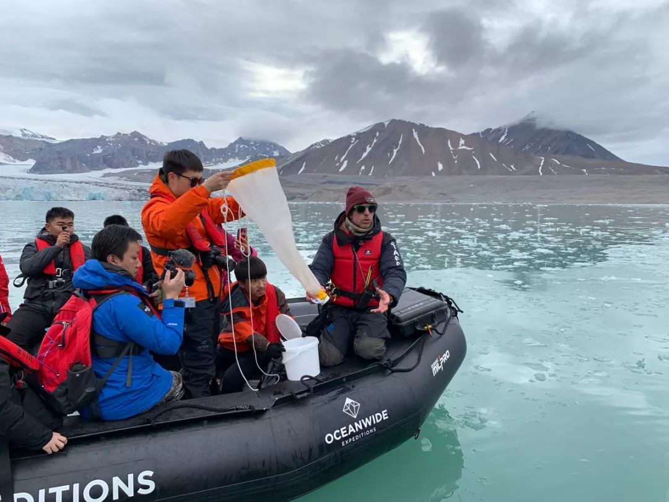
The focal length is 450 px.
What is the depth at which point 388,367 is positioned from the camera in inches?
116

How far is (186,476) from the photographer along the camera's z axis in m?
2.11

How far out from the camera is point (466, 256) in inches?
403

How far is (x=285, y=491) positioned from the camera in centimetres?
232

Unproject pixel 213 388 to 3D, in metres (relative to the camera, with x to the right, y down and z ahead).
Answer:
(-0.81, 0.93, 3.00)

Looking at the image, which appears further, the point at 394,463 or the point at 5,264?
the point at 5,264

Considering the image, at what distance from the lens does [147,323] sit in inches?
78.8

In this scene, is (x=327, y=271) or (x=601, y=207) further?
(x=601, y=207)

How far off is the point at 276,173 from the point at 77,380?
1358 mm

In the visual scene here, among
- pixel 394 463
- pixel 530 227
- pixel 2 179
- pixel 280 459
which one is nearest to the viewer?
pixel 280 459

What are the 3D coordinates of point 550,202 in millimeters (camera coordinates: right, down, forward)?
(21056, -4743, 43438)

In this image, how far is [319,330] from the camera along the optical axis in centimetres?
336

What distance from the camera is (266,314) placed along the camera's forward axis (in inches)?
124

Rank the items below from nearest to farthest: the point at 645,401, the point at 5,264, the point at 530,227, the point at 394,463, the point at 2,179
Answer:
the point at 394,463, the point at 645,401, the point at 5,264, the point at 530,227, the point at 2,179

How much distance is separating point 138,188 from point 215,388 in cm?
6815

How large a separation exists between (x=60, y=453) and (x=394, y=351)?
208 centimetres

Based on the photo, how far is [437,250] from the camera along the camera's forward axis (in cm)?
1118

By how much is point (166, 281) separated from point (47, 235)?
2.30 m

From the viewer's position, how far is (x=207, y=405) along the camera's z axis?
2.40 m

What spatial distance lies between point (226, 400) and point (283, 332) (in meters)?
0.62

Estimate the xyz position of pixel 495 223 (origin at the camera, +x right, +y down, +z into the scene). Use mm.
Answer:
(7287, -1250, 20188)

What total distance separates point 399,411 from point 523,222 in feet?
65.6

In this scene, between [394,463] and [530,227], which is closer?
[394,463]
